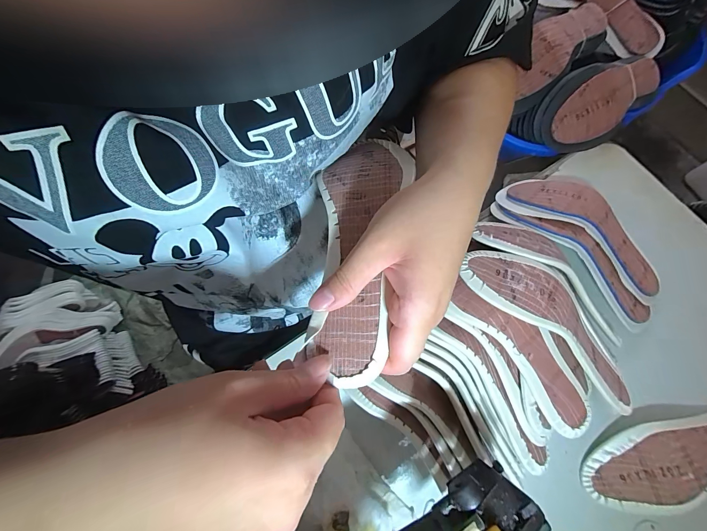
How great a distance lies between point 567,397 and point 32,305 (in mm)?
1340

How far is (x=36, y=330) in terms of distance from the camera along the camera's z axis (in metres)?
0.921

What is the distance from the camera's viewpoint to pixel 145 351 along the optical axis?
108.6 cm

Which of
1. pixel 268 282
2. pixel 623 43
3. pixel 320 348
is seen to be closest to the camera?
pixel 320 348

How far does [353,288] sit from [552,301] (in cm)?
21.2

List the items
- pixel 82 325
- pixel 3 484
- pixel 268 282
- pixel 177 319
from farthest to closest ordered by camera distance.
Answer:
pixel 82 325 > pixel 177 319 > pixel 268 282 > pixel 3 484

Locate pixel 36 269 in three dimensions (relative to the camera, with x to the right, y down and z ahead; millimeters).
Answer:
(-1130, 14, 1112)

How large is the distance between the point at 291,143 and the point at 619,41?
63.9 cm

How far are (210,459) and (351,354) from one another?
95 mm

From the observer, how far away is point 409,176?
0.234 m

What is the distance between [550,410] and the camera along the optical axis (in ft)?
0.958

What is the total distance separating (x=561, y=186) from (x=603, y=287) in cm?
14.0

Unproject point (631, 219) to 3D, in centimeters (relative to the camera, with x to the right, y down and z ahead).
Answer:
(39.0, -6.4, 43.7)

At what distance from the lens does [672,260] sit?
417 millimetres

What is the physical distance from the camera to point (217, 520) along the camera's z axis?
113 mm

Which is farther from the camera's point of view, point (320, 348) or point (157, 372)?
point (157, 372)

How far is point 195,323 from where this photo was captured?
443mm

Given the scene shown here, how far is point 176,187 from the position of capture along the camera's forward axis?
0.560 feet

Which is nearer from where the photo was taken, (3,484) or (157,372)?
(3,484)

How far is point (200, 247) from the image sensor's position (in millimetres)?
211

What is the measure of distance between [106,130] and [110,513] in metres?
0.151

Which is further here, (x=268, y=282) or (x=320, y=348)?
(x=268, y=282)

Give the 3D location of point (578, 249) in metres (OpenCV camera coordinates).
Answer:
(0.273, -0.020, 0.378)
